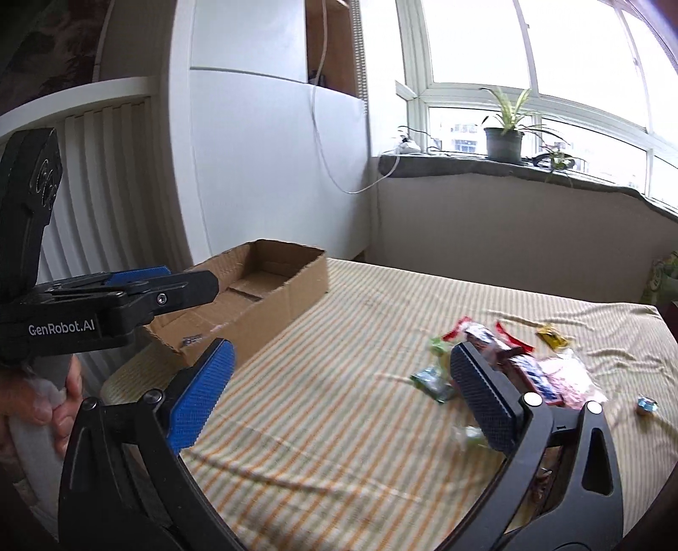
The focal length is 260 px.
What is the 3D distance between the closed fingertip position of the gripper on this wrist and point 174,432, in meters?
0.091

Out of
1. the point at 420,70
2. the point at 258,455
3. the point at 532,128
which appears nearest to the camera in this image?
the point at 258,455

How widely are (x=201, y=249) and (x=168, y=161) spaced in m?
0.147

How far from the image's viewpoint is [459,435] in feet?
0.536

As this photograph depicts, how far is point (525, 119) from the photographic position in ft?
3.252

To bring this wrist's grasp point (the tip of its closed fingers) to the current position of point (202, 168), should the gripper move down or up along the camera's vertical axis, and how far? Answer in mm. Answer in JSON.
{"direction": "up", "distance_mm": 190}

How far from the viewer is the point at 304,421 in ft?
0.633

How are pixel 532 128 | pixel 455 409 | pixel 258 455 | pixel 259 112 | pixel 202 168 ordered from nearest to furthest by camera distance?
pixel 258 455 → pixel 455 409 → pixel 202 168 → pixel 259 112 → pixel 532 128

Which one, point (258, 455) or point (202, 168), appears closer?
point (258, 455)

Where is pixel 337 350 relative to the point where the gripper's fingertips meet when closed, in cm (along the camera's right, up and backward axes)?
(-0.3, -5.4, -14.7)

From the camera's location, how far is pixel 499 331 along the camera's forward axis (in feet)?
0.674

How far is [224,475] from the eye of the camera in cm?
13.7

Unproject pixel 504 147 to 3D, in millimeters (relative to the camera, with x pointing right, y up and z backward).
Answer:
(513, 374, -630)

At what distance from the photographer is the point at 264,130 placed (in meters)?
0.432

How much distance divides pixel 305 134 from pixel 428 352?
50.8cm

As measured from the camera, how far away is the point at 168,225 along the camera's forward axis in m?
0.365

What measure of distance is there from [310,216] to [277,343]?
38.6 cm

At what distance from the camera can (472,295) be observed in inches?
13.89

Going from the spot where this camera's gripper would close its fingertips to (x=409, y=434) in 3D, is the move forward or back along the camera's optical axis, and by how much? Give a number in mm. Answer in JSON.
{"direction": "forward", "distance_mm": 44}

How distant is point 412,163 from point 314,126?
345 millimetres

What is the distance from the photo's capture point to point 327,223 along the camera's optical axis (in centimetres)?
68.0

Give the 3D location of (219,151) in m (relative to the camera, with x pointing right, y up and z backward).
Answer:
(-0.195, 0.188, -0.361)

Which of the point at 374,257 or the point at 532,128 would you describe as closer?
the point at 532,128

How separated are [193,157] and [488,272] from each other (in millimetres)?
820

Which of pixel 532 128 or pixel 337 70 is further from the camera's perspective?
pixel 337 70

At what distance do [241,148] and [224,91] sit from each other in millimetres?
110

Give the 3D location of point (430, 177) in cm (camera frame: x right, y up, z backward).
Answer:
(27.8, 27.4, -73.2)
